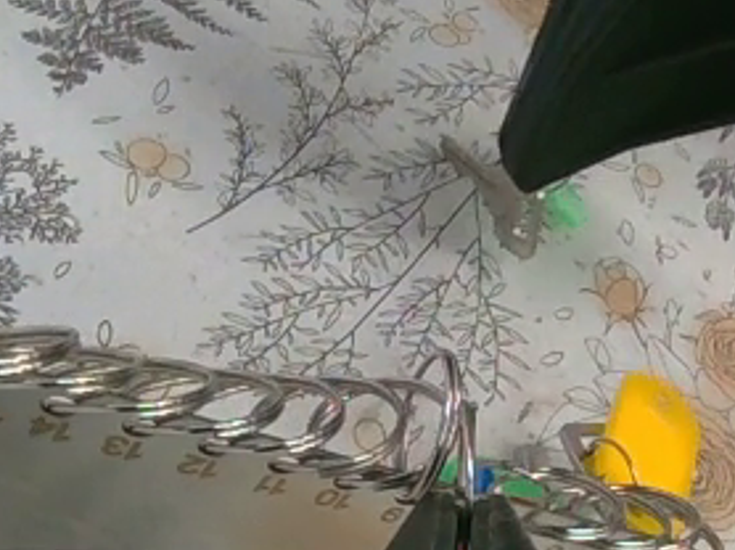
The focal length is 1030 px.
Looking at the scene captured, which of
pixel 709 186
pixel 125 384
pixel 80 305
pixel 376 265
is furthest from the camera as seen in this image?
pixel 709 186

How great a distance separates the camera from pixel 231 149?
283mm

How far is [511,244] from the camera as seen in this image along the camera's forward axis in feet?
0.948

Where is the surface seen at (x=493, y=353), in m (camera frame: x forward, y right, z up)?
(0.268, 0.033, -0.021)

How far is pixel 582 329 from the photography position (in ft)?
0.916

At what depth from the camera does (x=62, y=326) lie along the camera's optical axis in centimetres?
24.3

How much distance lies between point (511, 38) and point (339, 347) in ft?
0.434

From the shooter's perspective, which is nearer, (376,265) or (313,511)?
(313,511)

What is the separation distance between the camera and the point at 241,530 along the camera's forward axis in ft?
0.560

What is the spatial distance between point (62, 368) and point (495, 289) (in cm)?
14.5

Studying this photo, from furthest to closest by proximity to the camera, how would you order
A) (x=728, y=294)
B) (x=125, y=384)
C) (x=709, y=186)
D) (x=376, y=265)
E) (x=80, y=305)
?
1. (x=709, y=186)
2. (x=728, y=294)
3. (x=376, y=265)
4. (x=80, y=305)
5. (x=125, y=384)

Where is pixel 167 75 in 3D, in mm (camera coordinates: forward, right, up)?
(292, -53, 53)

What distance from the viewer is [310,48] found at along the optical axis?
31.0 centimetres

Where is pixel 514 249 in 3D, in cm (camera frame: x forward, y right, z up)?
(28.9, 4.1, 0.7)

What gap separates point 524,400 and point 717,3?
10.7cm

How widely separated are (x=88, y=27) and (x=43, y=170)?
5.0 cm

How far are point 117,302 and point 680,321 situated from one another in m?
0.154

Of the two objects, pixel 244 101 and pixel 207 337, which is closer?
pixel 207 337

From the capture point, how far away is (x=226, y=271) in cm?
26.2

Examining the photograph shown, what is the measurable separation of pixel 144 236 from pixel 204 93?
0.165 ft

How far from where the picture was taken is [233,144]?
11.19 inches

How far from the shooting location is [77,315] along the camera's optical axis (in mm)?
246

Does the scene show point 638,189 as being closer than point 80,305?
No
